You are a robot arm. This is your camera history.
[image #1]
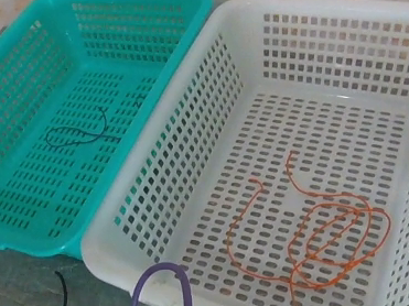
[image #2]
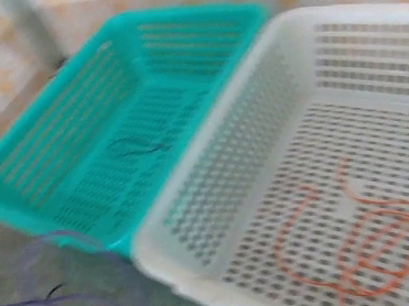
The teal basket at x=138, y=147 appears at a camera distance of 59 cm.
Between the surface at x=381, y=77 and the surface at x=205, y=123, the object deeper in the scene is the surface at x=381, y=77.
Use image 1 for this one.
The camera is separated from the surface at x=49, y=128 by 57 cm.
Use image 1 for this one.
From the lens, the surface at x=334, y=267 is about 38 cm away.
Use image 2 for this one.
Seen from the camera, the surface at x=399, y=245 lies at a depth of 38 cm.
